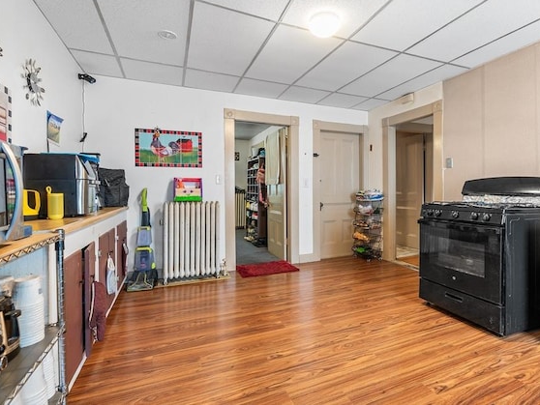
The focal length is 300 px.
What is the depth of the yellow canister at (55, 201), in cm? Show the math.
Edge pixels: (50, 186), (52, 220)
Physical size ≈ 20.1 cm
Size in pixels = √((52 - 50)² + (220 - 186)²) = 34 px
Depth = focal length × physical size / size in pixels = 300 × 20.1 / 34 = 177.4 cm
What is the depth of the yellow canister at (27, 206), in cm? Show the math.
Edge pixels: (31, 189), (31, 216)
Physical size ≈ 15.3 cm
Size in pixels = 216 - 189 = 27 px
Depth = focal length × physical size / size in pixels = 300 × 15.3 / 27 = 170.0 cm
